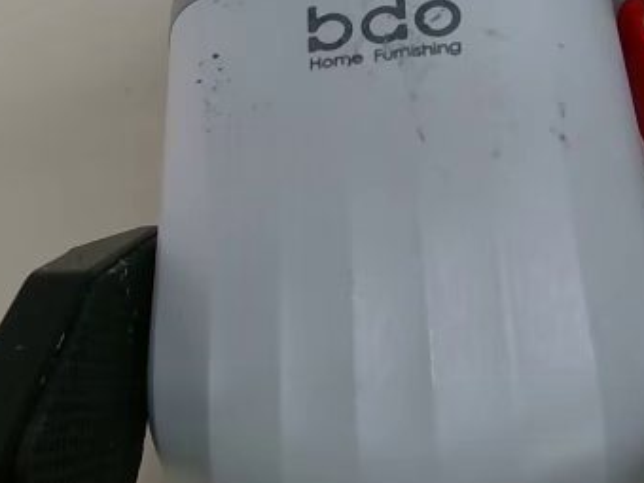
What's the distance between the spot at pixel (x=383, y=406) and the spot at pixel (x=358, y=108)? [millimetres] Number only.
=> 36
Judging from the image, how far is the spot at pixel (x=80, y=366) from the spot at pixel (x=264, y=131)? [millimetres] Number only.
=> 36
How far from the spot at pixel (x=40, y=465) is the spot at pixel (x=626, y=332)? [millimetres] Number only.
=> 57
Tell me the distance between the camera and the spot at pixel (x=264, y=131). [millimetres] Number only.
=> 91
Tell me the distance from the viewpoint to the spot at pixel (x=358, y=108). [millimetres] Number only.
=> 90
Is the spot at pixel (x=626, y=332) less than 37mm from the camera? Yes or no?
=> no
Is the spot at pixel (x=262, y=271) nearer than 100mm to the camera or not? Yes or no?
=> yes
